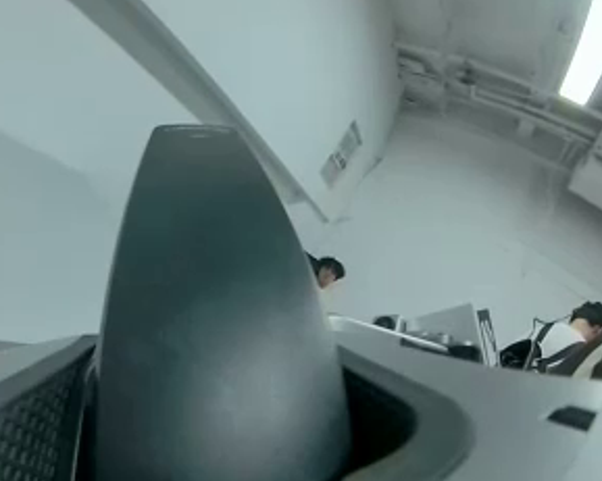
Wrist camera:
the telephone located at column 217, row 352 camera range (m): 0.08
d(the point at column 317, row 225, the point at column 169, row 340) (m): 3.12
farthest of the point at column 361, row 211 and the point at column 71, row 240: point at column 361, row 211
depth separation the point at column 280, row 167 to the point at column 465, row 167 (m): 0.80
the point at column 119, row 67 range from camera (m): 0.97
